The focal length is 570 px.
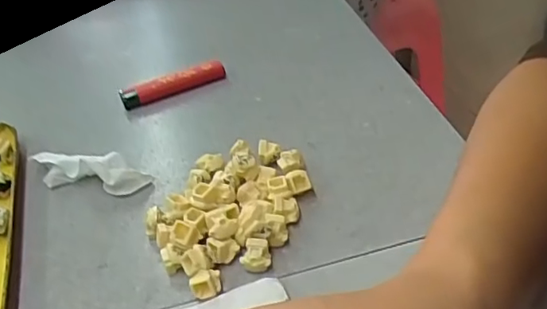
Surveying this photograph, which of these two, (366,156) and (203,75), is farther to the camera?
(203,75)

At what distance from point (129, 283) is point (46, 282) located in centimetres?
4.5

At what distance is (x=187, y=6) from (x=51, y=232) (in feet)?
1.054

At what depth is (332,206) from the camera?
12.55 inches

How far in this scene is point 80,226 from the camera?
0.328 metres

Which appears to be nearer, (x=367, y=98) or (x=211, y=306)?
(x=211, y=306)

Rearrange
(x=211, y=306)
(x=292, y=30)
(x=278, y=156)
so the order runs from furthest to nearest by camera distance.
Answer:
1. (x=292, y=30)
2. (x=278, y=156)
3. (x=211, y=306)

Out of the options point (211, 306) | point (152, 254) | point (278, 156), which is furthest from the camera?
point (278, 156)

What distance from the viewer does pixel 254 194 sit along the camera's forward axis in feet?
1.041

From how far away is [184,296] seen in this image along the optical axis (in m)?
0.281

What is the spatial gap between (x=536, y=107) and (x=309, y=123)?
0.143 m

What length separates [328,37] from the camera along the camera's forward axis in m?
0.467

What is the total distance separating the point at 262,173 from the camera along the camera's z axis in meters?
0.327

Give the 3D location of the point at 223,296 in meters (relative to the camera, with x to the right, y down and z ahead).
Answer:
(-0.024, 0.068, 0.274)

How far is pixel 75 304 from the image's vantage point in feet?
0.940

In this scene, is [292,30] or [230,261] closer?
[230,261]

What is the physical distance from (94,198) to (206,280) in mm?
109

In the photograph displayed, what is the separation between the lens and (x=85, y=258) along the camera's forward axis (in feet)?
1.017

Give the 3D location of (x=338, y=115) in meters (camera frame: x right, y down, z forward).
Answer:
(0.044, -0.026, 0.383)

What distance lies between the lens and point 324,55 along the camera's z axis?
446 millimetres

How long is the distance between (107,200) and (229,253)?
92 millimetres

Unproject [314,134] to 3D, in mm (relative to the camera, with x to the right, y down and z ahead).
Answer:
(27, -13, 369)

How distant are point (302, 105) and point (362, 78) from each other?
46mm
